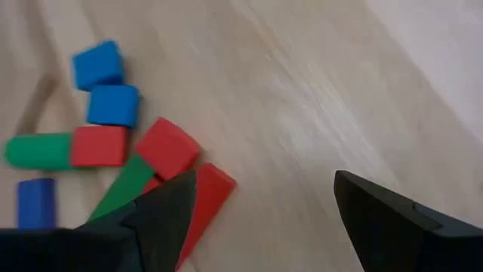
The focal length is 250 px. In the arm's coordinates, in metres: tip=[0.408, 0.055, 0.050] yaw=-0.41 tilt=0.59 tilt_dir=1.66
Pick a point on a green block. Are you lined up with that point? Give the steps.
Green block: at (35, 151)
Going straight down, the gripper lands at: (285, 177)
Gap right in the image ≈ -0.181 m
Gap up in the image ≈ 0.017 m
Image right, in the arm's axes = (cos(yaw), sin(yaw)) = (cos(-0.41), sin(-0.41)) = (0.917, -0.399)
Image up, in the arm's axes = (-sin(yaw), cos(yaw)) = (0.399, 0.917)
Move = gap right × image right + gap up × image up = -0.181 × (0.917, -0.399) + 0.017 × (0.399, 0.917) = (-0.159, 0.088) m
Target = tip + move = (0.408, 0.055) + (-0.159, 0.088) = (0.249, 0.143) m
Length of the move = √((-0.159)² + 0.088²) = 0.182 m
Lined up (within 0.02 m)? 0.182 ≥ 0.02, so no
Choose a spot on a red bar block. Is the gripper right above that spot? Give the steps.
Red bar block: at (215, 183)
Going straight down, the gripper lands at: (285, 177)
Gap right in the image ≈ -0.043 m
Gap up in the image ≈ -0.004 m
Image right, in the arm's axes = (cos(yaw), sin(yaw)) = (cos(-0.41), sin(-0.41)) = (0.917, -0.399)
Image up, in the arm's axes = (-sin(yaw), cos(yaw)) = (0.399, 0.917)
Move = gap right × image right + gap up × image up = -0.043 × (0.917, -0.399) + (-0.004) × (0.399, 0.917) = (-0.041, 0.013) m
Target = tip + move = (0.408, 0.055) + (-0.041, 0.013) = (0.367, 0.068) m
Length of the move = √((-0.041)² + 0.013²) = 0.043 m
Lined up (within 0.02 m)? 0.043 ≥ 0.02, so no
